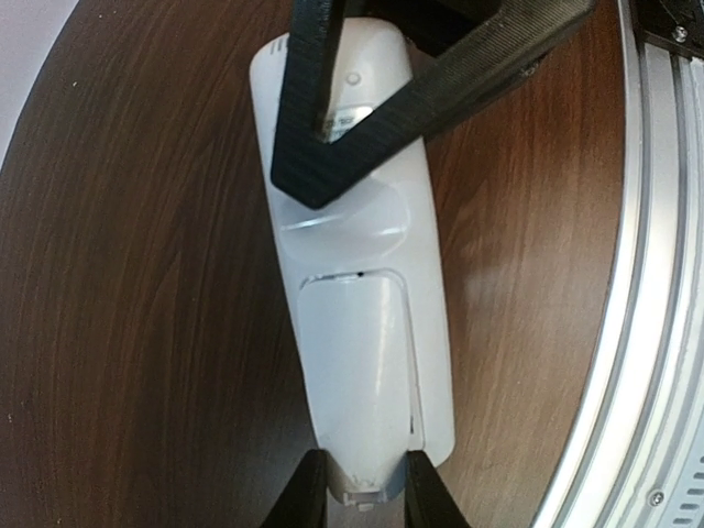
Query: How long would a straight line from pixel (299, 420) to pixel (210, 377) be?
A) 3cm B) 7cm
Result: B
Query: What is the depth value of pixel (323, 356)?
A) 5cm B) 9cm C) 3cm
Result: B
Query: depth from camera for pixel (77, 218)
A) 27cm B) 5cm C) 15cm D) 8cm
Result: A
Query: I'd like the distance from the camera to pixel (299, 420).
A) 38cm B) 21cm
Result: B
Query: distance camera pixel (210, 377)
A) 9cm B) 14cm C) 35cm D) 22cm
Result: D
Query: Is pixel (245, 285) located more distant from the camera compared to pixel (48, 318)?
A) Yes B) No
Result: B
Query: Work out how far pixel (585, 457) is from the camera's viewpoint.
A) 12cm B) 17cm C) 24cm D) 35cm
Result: B
